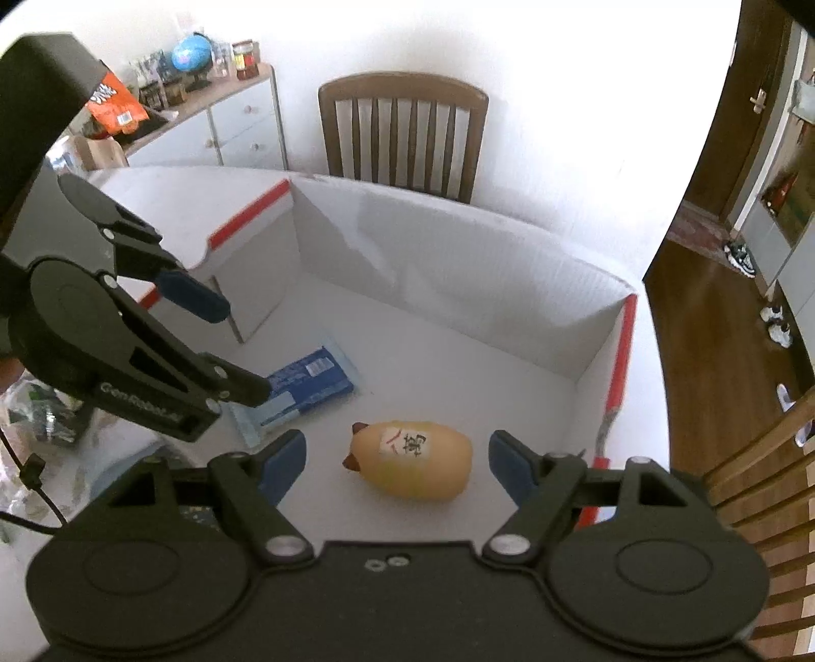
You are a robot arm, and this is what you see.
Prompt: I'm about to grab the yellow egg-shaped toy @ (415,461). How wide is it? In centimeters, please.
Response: The yellow egg-shaped toy @ (415,461) has a width of 4.5 centimeters.

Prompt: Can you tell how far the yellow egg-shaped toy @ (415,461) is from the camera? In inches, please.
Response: The depth of the yellow egg-shaped toy @ (415,461) is 7.8 inches.

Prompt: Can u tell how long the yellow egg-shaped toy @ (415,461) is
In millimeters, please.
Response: The longest side of the yellow egg-shaped toy @ (415,461) is approximately 69 millimeters.

